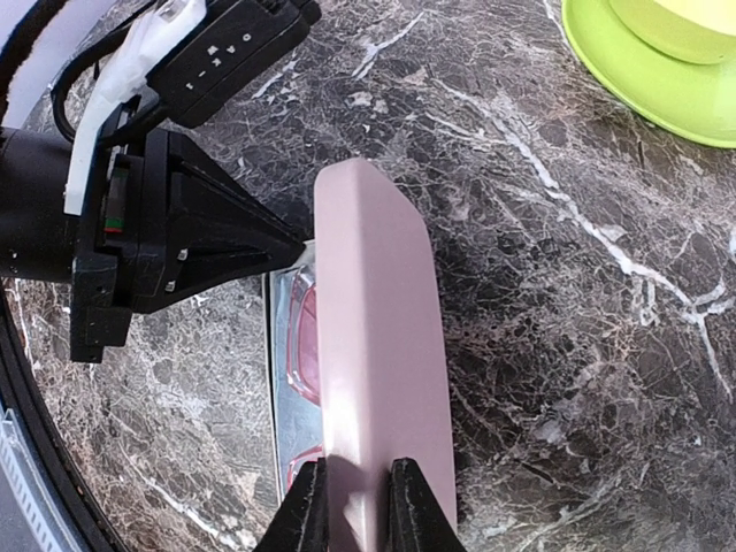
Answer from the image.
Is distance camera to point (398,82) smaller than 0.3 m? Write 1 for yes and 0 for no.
1
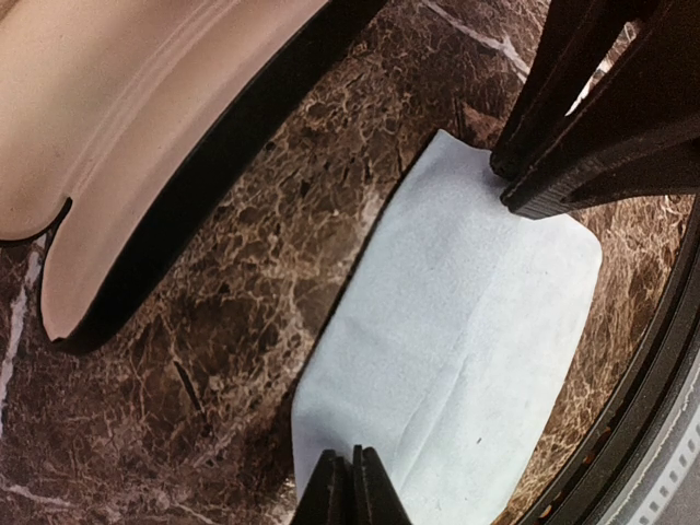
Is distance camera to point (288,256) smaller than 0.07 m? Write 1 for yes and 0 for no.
0
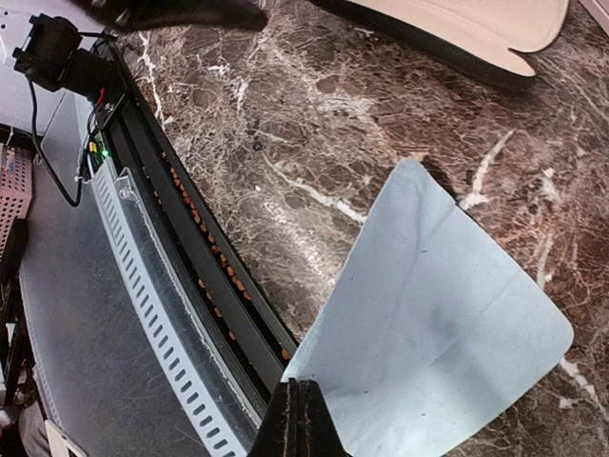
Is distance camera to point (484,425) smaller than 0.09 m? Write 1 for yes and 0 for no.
0
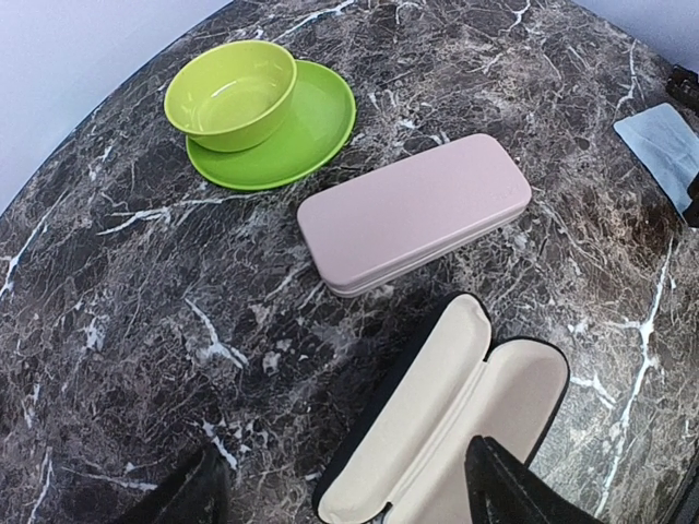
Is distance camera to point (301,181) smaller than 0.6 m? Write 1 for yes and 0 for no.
1
